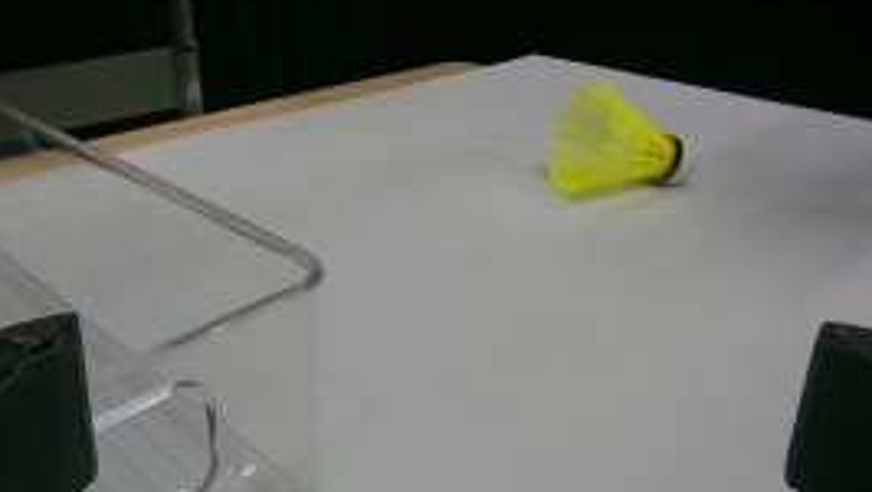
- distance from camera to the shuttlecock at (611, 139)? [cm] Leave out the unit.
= 39.1
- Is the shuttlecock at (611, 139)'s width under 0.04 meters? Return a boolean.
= False
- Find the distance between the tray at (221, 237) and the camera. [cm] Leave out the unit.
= 17.9
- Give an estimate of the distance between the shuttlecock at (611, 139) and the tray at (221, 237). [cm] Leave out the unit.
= 28.2
